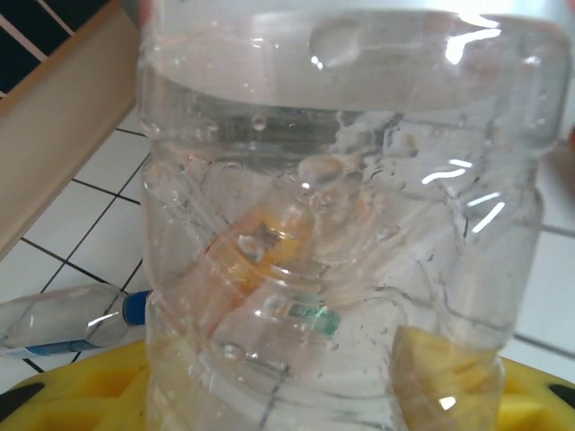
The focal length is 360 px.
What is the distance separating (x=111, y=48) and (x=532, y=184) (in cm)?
58.6

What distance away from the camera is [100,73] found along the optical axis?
536mm

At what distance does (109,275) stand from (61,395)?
367 millimetres

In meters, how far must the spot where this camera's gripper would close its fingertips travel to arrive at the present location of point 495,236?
0.266

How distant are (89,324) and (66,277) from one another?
10.2 centimetres

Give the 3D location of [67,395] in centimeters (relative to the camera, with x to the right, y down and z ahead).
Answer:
(-3.9, 3.1, 6.2)

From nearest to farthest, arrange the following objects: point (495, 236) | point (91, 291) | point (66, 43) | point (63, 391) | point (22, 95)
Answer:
point (63, 391) < point (495, 236) < point (91, 291) < point (22, 95) < point (66, 43)

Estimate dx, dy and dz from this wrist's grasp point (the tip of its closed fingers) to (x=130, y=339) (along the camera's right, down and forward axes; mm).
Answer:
(-152, 84, 248)

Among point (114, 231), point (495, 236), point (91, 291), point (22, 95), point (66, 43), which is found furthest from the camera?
point (66, 43)

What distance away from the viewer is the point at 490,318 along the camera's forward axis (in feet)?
0.865

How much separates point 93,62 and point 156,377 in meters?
0.586

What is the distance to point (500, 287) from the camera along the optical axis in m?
0.273

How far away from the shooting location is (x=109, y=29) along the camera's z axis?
53.1 cm

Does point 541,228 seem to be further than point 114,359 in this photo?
Yes

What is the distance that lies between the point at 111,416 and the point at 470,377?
6.7 centimetres

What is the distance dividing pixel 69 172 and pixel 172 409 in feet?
1.742

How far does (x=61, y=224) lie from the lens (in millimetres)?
456

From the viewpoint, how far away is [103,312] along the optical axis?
1.156 feet

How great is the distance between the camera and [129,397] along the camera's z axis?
60 millimetres

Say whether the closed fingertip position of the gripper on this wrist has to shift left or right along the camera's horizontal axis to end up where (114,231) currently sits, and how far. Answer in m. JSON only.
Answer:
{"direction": "left", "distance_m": 0.207}

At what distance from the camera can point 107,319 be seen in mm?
326

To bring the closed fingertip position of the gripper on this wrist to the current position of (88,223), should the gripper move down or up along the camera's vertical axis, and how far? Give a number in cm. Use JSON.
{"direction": "up", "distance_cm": 2.7}

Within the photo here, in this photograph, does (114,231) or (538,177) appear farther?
(114,231)

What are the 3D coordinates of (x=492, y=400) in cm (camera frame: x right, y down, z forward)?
(3.6, 3.2, 6.2)

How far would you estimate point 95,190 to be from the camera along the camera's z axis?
473 millimetres

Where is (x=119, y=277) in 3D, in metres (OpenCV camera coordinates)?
(-0.181, 0.065, 0.386)
